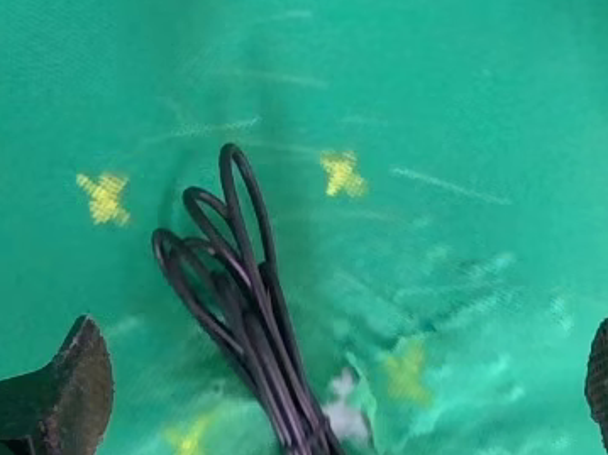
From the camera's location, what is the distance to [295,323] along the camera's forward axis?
203mm

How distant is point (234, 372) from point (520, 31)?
14.3 cm

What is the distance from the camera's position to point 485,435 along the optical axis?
21.2 centimetres

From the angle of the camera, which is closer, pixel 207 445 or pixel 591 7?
pixel 207 445

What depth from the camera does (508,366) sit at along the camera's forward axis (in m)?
0.218

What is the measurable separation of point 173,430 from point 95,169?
2.83 inches

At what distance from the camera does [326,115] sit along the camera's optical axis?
21.7 centimetres

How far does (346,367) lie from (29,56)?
0.391 ft

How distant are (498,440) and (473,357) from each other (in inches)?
1.01

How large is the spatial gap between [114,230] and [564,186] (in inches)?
5.49

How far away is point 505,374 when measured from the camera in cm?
21.7

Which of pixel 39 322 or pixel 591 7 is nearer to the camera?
pixel 39 322

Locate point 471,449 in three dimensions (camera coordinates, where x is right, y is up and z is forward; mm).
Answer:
(49, -65, 210)

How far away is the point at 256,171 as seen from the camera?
0.208m

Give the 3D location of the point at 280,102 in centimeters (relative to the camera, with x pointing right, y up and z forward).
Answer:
(-0.7, 3.5, 21.4)

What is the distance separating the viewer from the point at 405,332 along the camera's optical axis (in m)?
0.210

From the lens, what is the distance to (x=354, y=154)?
0.218 meters

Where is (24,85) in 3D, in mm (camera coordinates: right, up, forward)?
(-73, 37, 197)

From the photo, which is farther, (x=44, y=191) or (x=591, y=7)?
(x=591, y=7)

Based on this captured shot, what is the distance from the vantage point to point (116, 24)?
0.676ft

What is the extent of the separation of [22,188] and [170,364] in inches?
2.35
